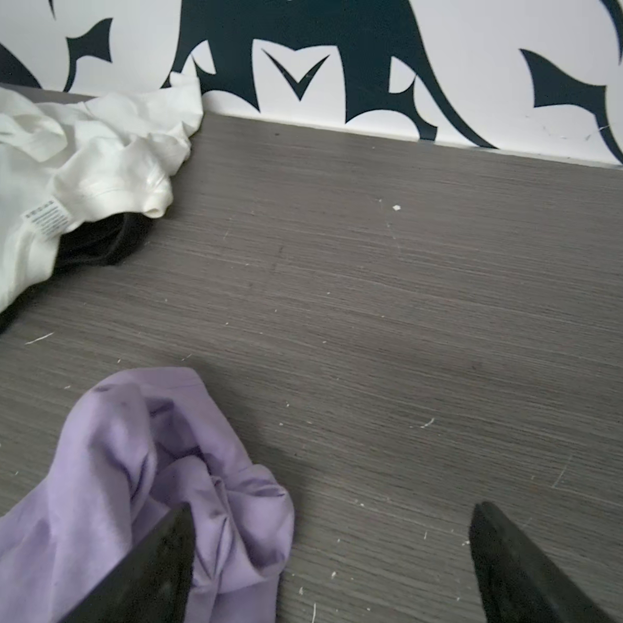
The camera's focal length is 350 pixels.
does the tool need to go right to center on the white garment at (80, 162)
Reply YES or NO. NO
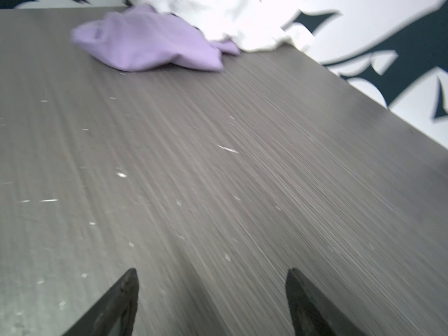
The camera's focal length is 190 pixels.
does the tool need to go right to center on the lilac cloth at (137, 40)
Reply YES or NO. NO
